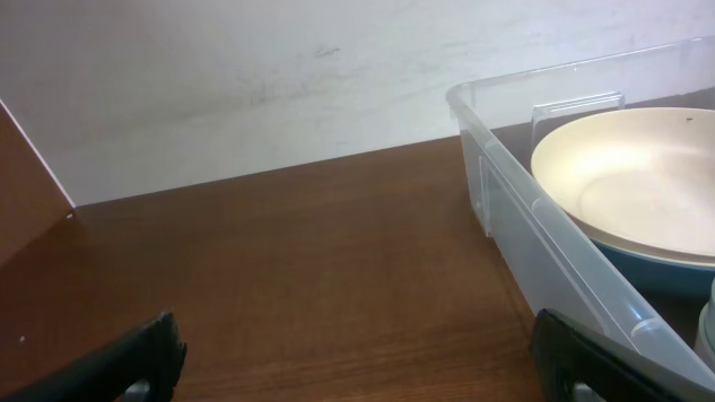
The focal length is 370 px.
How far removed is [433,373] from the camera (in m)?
0.264

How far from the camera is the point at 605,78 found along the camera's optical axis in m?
0.377

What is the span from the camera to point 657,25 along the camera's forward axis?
52.3cm

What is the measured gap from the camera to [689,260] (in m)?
0.225

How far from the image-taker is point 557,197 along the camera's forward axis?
12.25 inches

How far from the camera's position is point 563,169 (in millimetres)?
349

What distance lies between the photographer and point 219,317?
0.356 metres

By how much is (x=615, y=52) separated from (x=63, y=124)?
898 mm

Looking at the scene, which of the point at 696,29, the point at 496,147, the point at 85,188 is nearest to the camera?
the point at 496,147

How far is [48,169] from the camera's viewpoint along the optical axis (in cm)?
65.9

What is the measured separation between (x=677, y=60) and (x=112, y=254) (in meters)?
0.710

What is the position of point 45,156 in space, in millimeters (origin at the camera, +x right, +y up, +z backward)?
(-556, 80, -651)

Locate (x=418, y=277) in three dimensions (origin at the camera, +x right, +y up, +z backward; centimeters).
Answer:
(5.8, -7.3, -35.0)

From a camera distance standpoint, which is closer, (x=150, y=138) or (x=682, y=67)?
(x=682, y=67)

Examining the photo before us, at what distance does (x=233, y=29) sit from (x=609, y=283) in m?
0.579

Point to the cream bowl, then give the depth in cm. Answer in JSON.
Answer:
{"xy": [642, 176], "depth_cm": 35.2}

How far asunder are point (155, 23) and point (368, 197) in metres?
0.415

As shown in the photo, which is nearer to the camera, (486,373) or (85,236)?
(486,373)
